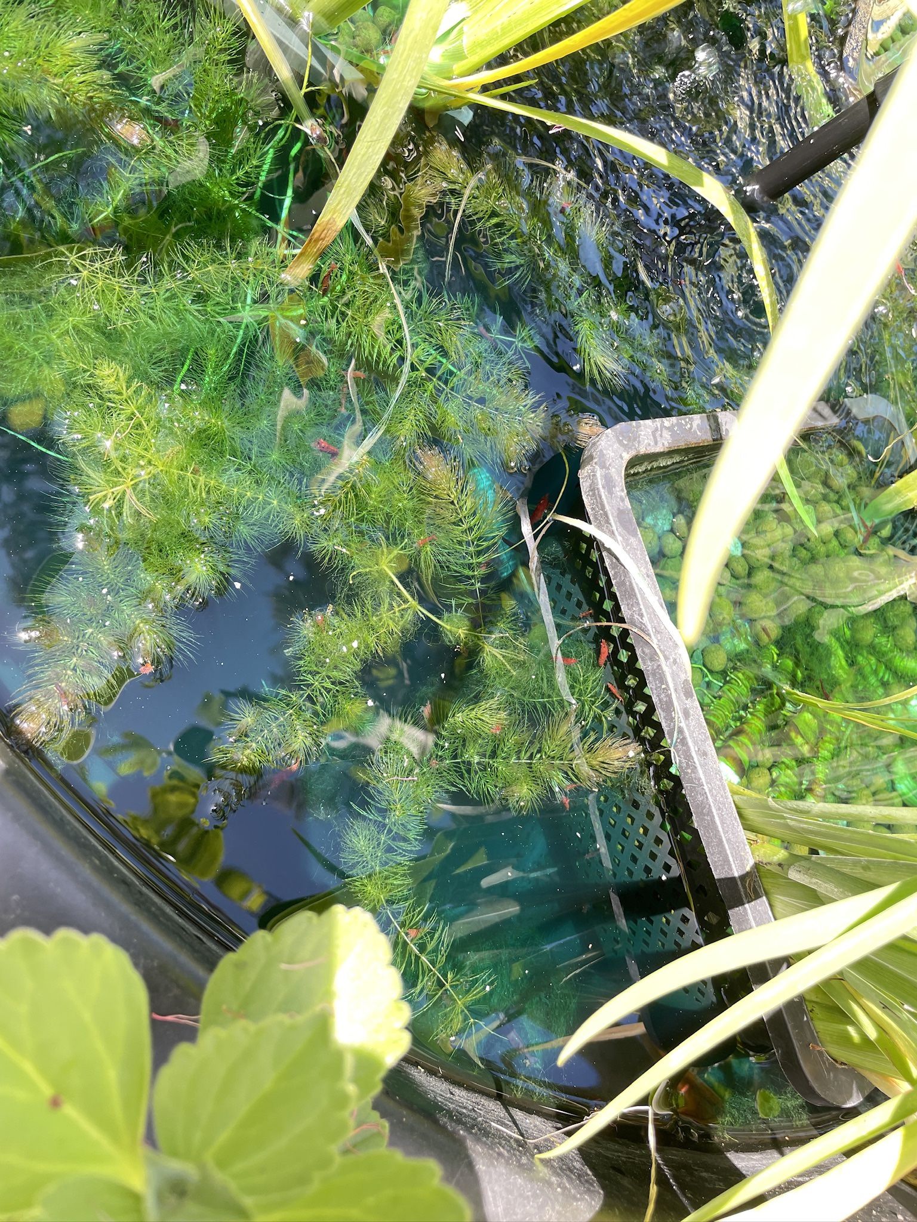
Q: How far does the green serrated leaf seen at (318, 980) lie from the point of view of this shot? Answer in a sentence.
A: The green serrated leaf seen at (318, 980) sits 23.0 cm from the camera.
